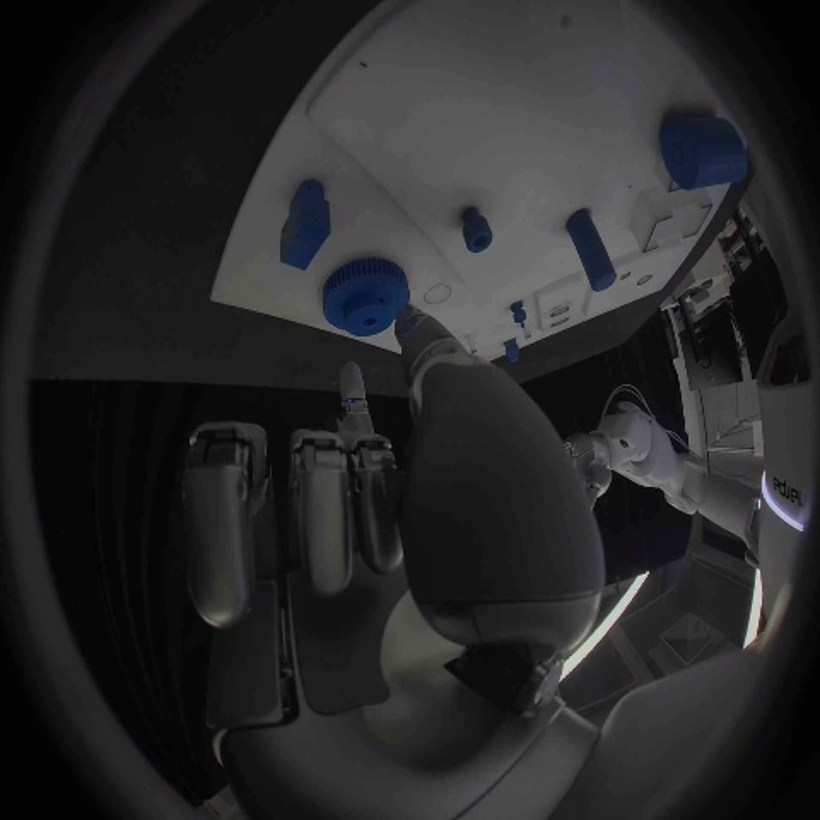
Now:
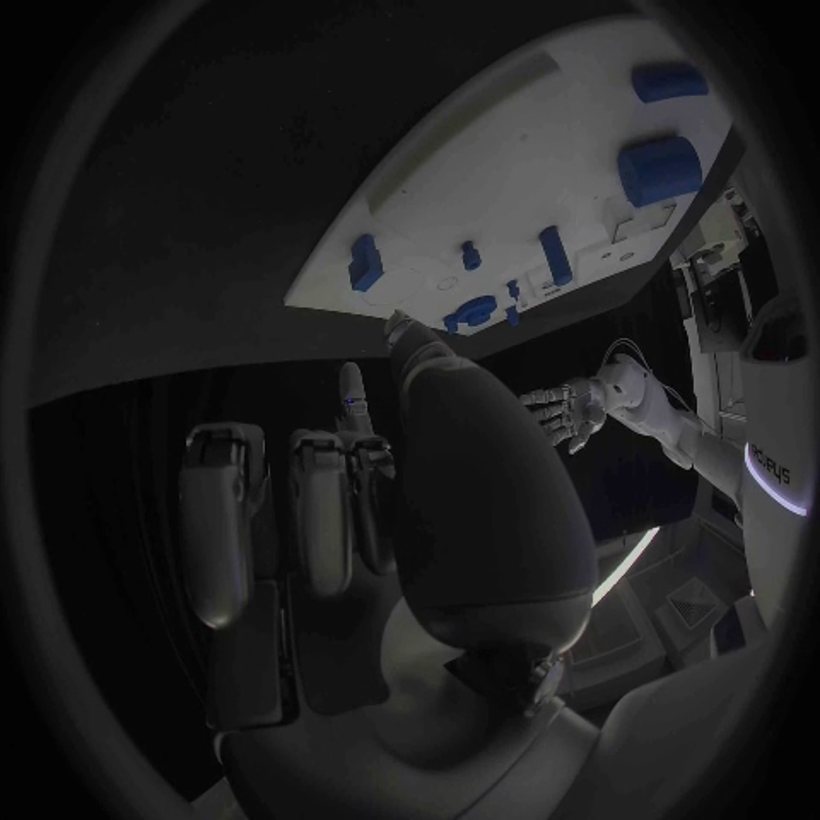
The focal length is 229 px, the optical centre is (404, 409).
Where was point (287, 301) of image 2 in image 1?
[214, 294]
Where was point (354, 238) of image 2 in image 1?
[295, 186]
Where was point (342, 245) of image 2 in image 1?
[280, 201]
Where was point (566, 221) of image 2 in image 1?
[601, 206]
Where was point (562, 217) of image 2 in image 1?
[596, 200]
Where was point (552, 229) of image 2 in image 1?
[584, 214]
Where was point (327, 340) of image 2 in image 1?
[284, 362]
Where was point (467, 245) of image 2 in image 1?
[470, 212]
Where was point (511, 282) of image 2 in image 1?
[516, 304]
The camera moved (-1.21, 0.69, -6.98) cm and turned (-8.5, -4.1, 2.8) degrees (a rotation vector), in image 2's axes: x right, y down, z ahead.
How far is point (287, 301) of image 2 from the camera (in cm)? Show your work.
Same point in image 1: (214, 294)
Lens distortion: too large to triangulate
Depth ≈ 17.6 cm
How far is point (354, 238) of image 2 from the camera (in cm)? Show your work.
Same point in image 1: (295, 186)
Lens distortion: too large to triangulate
Depth ≈ 13.5 cm
